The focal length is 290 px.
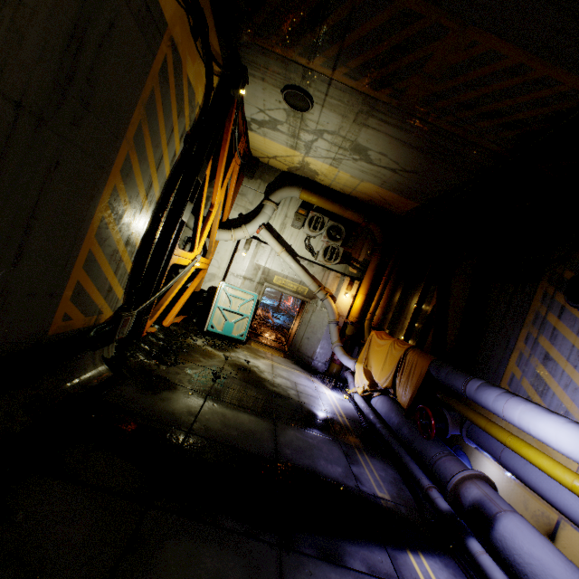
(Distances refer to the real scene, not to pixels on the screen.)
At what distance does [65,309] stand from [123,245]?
135cm

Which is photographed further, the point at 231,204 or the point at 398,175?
the point at 231,204

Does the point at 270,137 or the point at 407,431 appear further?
the point at 270,137

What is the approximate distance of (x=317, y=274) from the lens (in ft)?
39.1

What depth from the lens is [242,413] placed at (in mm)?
5863

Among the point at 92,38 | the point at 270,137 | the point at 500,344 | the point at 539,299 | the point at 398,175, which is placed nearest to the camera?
the point at 92,38

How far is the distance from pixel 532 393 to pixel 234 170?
10.4m

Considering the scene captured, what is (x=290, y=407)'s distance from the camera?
713cm

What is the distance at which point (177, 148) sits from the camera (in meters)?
5.39

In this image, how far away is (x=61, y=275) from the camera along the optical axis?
3.68 meters

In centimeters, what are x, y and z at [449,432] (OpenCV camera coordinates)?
(340, 305, 616)

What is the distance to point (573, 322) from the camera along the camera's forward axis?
18.1ft

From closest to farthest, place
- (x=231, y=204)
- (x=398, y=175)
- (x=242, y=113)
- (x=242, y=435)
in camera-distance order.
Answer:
(x=242, y=435) → (x=242, y=113) → (x=398, y=175) → (x=231, y=204)

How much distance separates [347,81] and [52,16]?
523 cm

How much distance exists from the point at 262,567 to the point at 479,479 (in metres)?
4.27

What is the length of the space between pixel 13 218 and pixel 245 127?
7.71 meters

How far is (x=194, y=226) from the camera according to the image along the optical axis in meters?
8.52

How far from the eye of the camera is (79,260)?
12.8 ft

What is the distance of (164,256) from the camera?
6.75 meters

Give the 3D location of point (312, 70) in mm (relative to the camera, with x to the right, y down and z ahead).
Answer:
(484, -4603, 6074)

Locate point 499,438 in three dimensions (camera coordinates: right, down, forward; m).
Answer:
(3.56, 2.52, 4.90)

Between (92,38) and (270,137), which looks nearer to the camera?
(92,38)

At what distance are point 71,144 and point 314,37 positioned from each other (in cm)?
470
